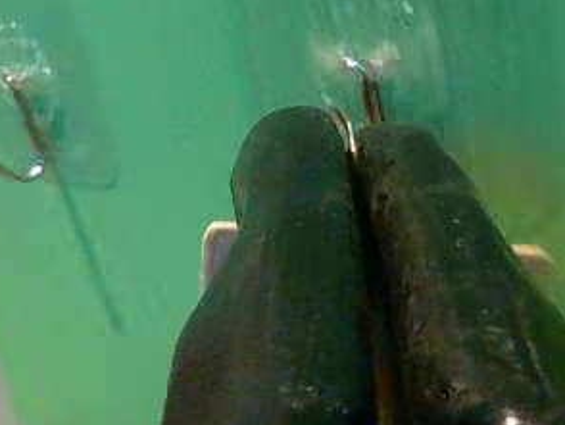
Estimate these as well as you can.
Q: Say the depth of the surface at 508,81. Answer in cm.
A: 11.2 centimetres
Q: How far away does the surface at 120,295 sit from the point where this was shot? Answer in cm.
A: 21.4 centimetres
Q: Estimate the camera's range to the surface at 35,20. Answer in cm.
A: 18.1 centimetres
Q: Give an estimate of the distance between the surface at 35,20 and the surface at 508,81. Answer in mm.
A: 117 millimetres
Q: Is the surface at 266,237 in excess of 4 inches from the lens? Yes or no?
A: No
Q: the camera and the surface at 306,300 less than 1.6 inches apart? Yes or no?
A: No
